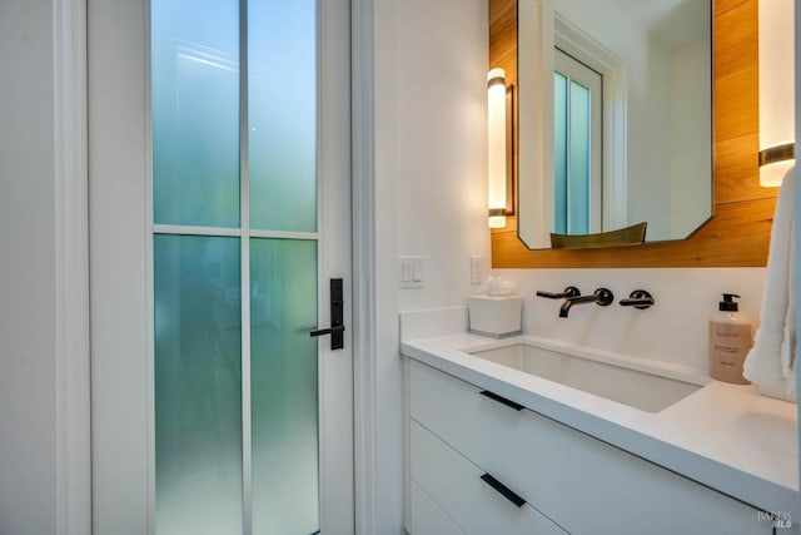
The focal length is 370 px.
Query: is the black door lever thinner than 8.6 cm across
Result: No
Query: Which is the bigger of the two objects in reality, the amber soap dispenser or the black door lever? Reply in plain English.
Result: The larger object between the amber soap dispenser and the black door lever turns out to be the black door lever.
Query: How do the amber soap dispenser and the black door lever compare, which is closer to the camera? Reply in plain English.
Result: Comparing how far the amber soap dispenser and the black door lever are from the camera, the nearer is the amber soap dispenser.
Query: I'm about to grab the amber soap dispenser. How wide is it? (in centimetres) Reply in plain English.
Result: Edge to edge, the amber soap dispenser spans 8.9 cm.
